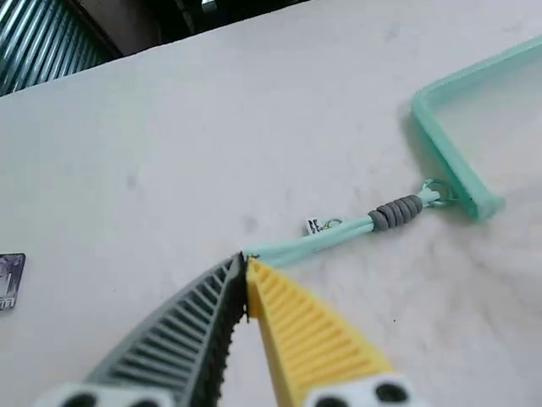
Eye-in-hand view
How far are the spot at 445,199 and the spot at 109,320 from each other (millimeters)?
258 millimeters

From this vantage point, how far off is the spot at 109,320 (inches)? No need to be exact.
11 inches

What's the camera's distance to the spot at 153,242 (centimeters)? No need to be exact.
31 centimeters

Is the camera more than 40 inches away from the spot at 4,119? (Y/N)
N

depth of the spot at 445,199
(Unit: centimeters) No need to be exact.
27 centimeters

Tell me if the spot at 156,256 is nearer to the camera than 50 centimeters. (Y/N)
Y

